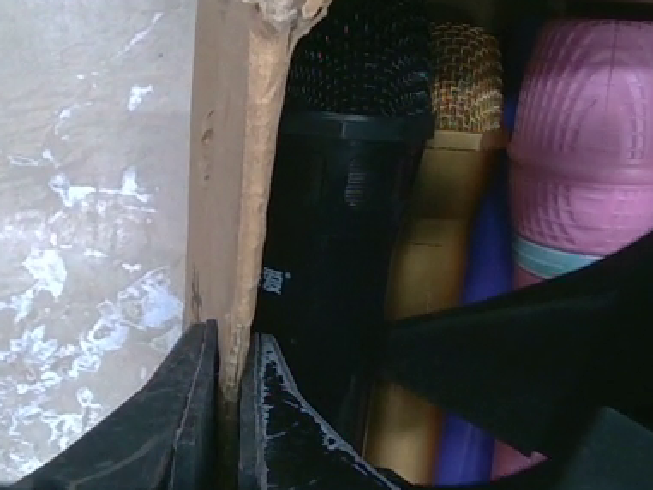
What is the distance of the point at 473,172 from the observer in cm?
21.2

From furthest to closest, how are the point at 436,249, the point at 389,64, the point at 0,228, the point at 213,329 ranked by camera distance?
the point at 0,228 → the point at 436,249 → the point at 389,64 → the point at 213,329

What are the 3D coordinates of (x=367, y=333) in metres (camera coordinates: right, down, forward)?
(0.010, 0.022, 0.192)

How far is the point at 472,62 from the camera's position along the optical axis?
207 millimetres

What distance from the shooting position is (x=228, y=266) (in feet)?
0.406

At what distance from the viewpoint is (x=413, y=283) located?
221 millimetres

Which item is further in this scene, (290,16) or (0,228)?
(0,228)

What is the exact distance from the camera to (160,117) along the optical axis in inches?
12.10

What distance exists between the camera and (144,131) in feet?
1.005

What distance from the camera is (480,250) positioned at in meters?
0.227

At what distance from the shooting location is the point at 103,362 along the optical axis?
1.005 ft

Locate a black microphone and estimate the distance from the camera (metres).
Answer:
[343,197], 0.172 metres

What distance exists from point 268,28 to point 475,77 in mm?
116

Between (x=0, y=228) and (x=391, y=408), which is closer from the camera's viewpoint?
(x=391, y=408)

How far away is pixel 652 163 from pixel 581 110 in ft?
0.073

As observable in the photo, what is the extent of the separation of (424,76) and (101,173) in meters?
0.175

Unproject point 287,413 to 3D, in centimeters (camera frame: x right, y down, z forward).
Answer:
(-0.5, 2.2, 9.6)

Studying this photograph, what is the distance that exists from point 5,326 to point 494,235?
20.0 centimetres
